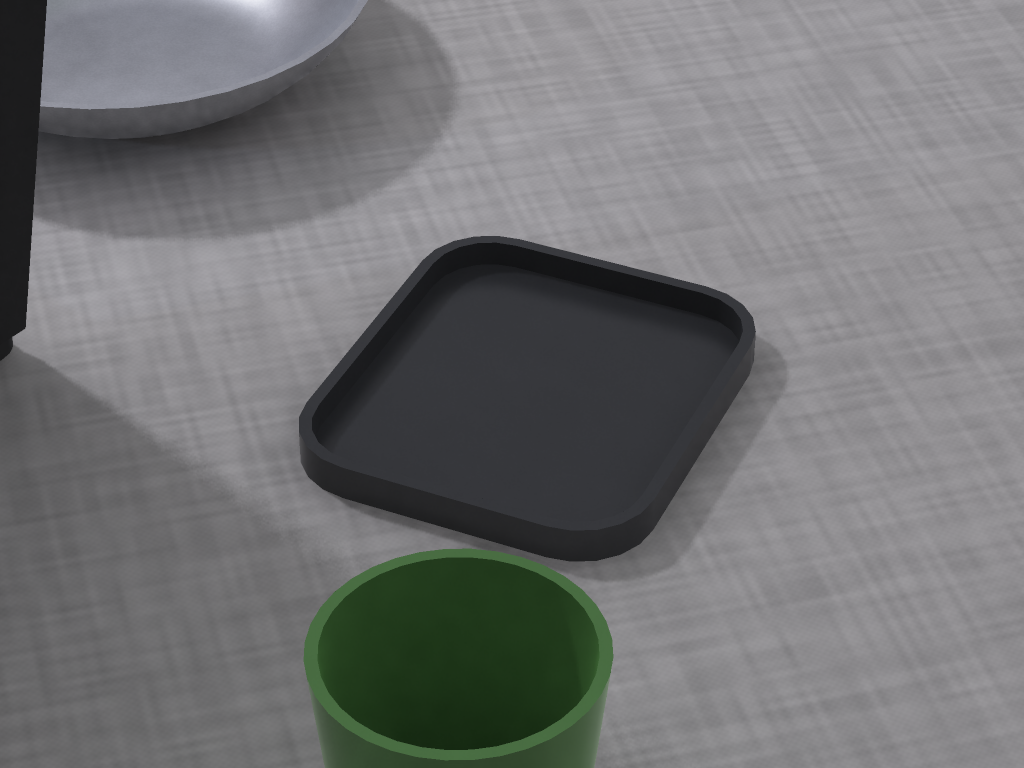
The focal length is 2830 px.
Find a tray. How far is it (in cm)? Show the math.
Location: (529, 397)
Edge pixels: (355, 342), (705, 445)
Size in the image = sqrt((705 - 355)**2 + (445 - 342)**2) = 365 px
Actual size ~ 11.1 cm
Distance = focal length * actual size / size in the image = 2830 * 11.1 / 365 = 86.1 cm
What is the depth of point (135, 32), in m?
1.00
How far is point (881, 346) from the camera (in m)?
0.86
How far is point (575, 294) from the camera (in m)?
0.88
